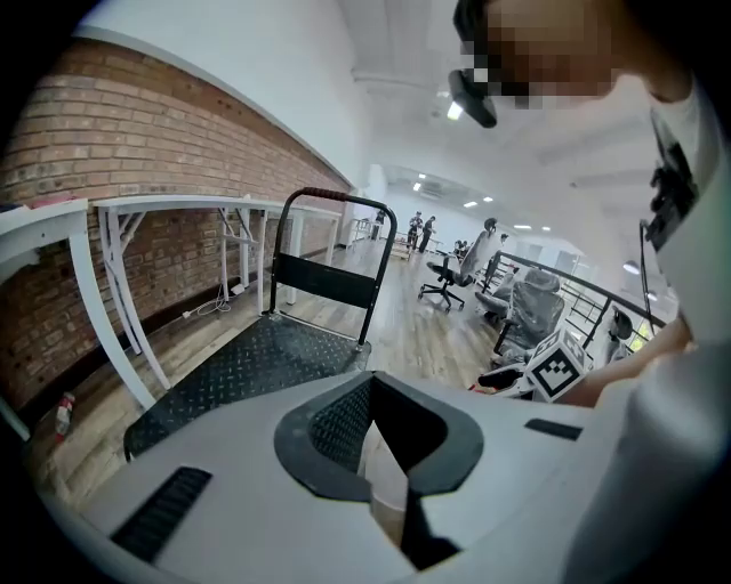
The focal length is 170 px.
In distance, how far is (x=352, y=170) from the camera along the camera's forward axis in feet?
8.937

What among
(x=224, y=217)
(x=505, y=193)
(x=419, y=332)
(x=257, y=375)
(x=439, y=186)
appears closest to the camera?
(x=257, y=375)

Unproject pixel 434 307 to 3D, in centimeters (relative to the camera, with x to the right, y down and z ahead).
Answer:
(77.9, 20.2, 197.1)

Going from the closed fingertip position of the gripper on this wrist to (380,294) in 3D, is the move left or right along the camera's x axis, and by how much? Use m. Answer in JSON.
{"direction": "right", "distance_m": 0.126}

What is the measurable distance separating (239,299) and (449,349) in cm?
168.9

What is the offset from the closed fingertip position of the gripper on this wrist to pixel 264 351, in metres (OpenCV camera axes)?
(-0.440, 0.201, 0.517)

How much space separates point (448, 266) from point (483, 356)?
1.185m

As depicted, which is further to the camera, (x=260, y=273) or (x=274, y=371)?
(x=260, y=273)

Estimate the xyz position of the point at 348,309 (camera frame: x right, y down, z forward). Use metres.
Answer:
(-0.171, 0.165, 1.458)

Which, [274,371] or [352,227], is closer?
[274,371]

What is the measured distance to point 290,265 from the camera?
71.8 centimetres

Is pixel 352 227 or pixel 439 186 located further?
pixel 439 186

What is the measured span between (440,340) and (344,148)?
2796 mm

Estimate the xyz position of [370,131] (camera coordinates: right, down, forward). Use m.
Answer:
(0.033, -3.262, 2.788)

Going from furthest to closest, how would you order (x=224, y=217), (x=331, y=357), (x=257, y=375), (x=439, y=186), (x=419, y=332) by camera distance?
1. (x=439, y=186)
2. (x=419, y=332)
3. (x=224, y=217)
4. (x=331, y=357)
5. (x=257, y=375)

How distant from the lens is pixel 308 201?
6.697 ft

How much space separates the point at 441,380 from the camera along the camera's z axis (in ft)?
3.072

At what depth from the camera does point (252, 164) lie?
3.313 feet

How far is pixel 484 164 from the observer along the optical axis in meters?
2.694

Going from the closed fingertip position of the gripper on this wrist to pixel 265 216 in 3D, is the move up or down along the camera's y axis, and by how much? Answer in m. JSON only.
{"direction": "up", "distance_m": 0.465}

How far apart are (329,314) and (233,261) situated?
2.951 ft

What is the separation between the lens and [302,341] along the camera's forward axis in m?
0.748

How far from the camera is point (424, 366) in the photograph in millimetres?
1027

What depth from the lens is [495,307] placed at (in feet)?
5.727

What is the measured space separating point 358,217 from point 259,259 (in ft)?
11.216

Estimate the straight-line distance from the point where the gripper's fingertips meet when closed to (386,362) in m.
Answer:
0.974

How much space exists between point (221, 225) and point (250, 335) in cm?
88.4
